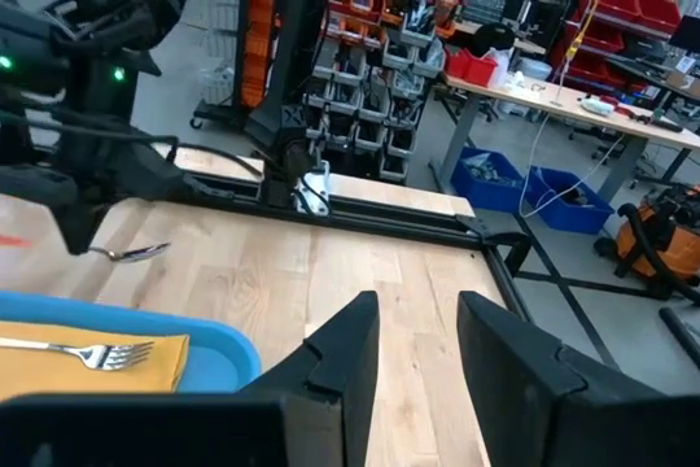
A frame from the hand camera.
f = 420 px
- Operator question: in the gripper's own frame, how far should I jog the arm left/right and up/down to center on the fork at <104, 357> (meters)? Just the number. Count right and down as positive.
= (-0.268, 0.191)
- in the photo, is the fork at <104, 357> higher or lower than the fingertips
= lower
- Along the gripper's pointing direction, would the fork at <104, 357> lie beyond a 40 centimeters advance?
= no
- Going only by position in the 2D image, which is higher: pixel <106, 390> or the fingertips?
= the fingertips
